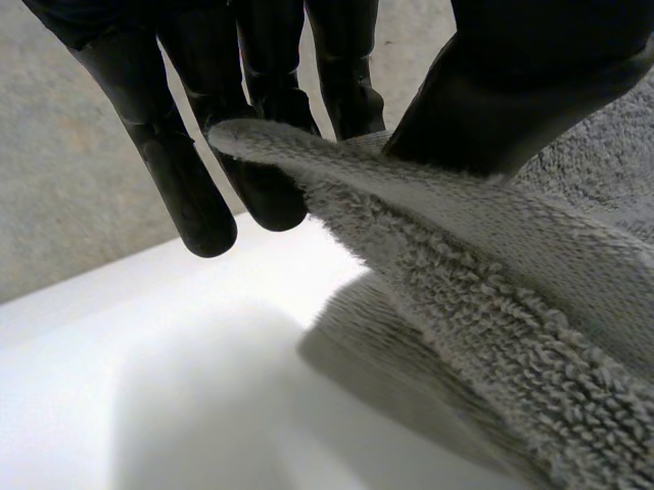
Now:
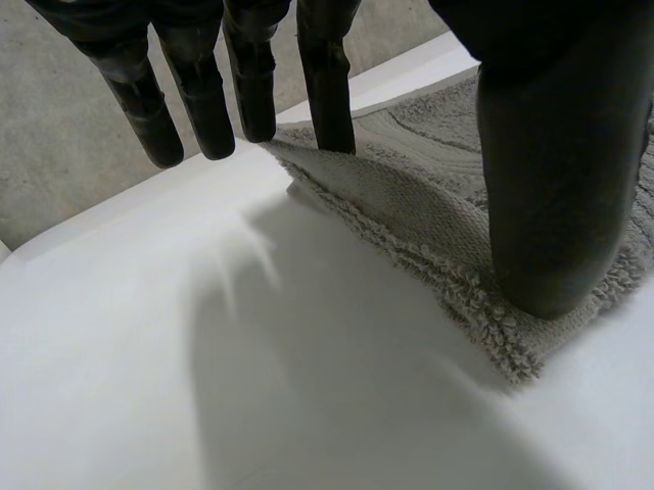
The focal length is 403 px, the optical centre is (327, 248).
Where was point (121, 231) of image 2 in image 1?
[43, 350]
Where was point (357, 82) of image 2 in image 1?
hidden
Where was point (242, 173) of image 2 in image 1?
[211, 284]
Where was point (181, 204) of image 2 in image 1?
[130, 319]
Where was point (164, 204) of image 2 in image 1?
[106, 315]
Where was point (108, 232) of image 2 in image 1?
[25, 349]
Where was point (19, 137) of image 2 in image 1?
out of view
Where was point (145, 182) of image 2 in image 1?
[83, 276]
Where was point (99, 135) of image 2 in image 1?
[33, 218]
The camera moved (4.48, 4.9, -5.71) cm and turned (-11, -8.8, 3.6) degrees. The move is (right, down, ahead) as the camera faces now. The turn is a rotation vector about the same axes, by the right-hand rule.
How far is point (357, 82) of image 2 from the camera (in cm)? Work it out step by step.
In image 1: hidden, so can't triangulate
Depth by eye ≈ 59.5 cm
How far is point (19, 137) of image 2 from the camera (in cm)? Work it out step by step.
In image 1: out of view, so can't triangulate
Depth by eye ≈ 50.4 cm
